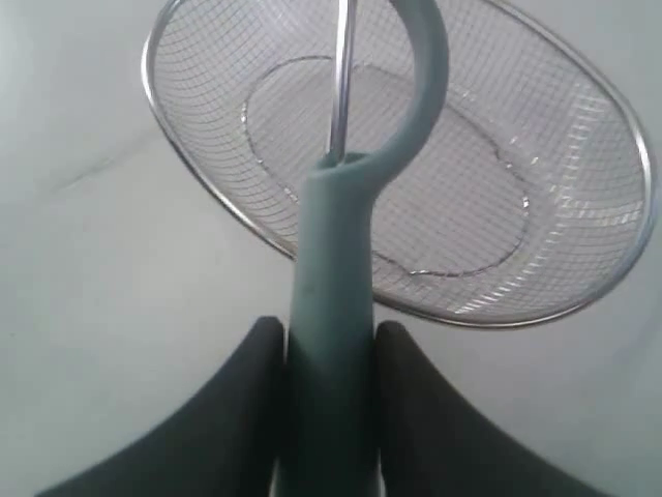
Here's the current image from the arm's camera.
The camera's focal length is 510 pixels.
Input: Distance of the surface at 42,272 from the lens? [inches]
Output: 13.1 inches
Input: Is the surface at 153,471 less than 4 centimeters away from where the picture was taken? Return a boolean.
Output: False
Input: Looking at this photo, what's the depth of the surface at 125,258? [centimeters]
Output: 33.4 centimeters
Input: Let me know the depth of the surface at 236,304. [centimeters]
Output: 31.5 centimeters
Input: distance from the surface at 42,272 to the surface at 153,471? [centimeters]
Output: 31.7 centimeters
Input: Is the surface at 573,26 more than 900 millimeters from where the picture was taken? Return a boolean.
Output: False
